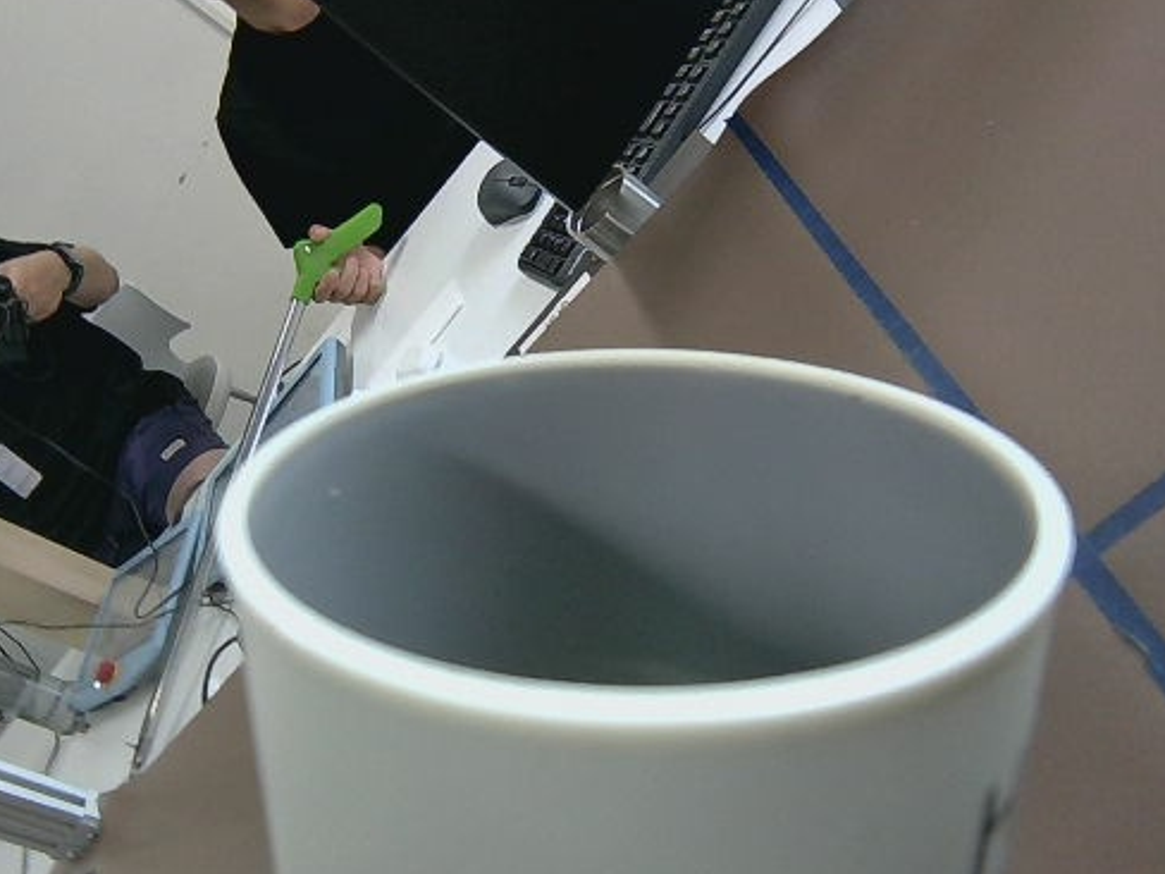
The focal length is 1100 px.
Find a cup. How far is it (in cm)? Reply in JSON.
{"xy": [648, 648], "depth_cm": 15.8}
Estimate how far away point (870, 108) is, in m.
0.58
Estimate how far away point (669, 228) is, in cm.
69.1
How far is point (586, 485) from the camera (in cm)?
15.0
